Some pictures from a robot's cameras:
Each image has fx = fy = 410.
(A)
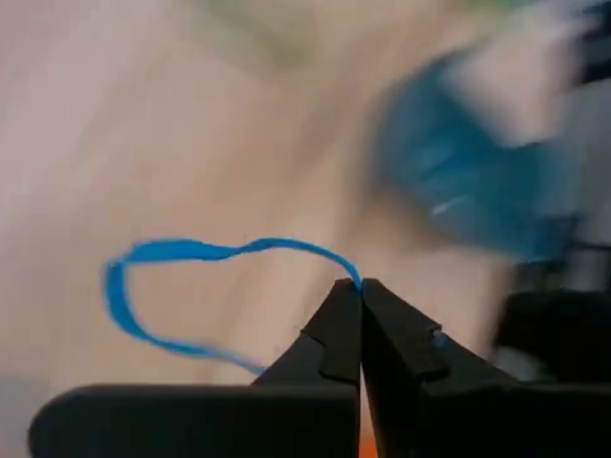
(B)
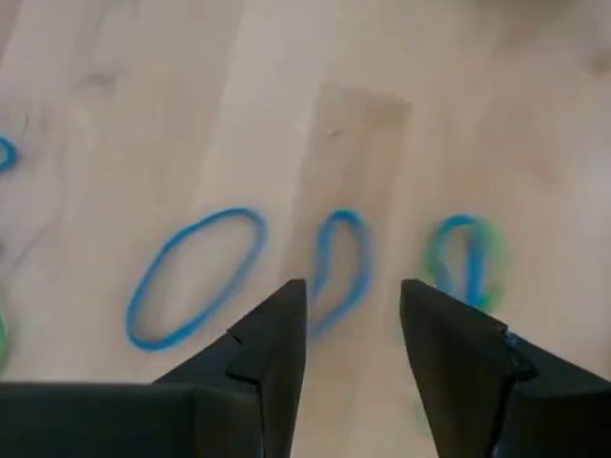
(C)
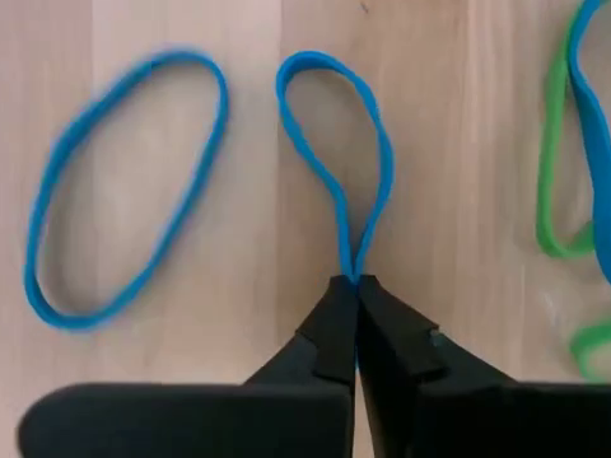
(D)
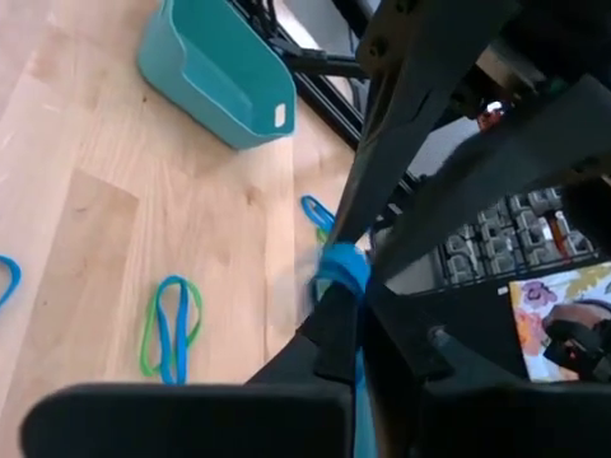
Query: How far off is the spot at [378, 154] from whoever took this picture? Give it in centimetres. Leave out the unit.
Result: 10.9
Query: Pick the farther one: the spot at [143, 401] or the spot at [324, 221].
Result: spot at [324, 221]
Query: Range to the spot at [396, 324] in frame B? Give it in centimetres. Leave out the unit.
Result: 19.9
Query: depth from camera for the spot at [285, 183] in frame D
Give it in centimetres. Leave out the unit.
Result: 48.8
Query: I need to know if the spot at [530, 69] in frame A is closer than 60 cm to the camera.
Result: yep
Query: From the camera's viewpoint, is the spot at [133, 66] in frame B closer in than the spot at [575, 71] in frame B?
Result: yep
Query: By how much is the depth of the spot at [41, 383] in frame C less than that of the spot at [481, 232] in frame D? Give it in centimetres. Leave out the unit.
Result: 327.1
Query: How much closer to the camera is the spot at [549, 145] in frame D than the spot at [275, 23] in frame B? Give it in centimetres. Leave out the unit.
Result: 10.3
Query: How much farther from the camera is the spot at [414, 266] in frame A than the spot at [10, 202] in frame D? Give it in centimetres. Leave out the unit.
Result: 7.9
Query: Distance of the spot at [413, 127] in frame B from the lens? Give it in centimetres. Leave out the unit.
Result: 21.5
